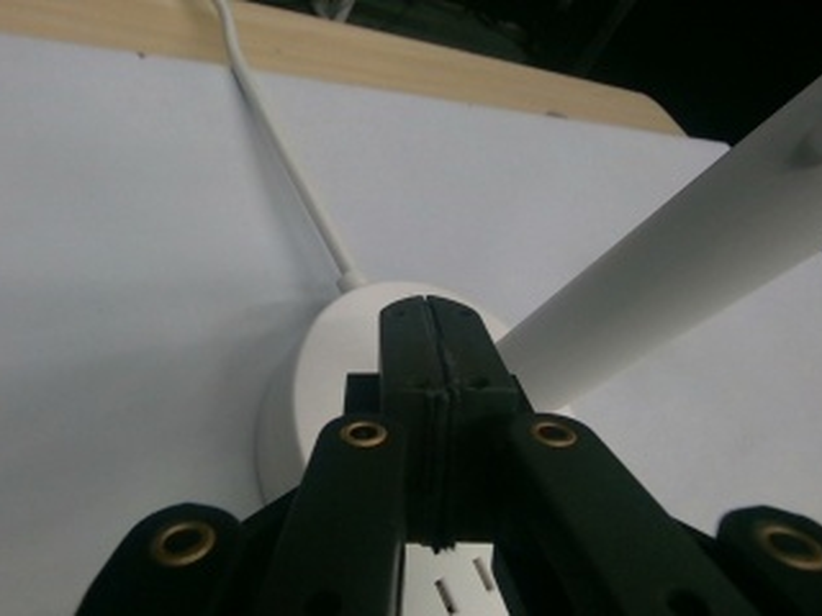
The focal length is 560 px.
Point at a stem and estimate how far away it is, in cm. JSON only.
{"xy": [712, 237], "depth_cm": 9.2}
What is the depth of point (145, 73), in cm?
22.3
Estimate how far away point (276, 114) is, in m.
0.248
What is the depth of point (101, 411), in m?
0.143
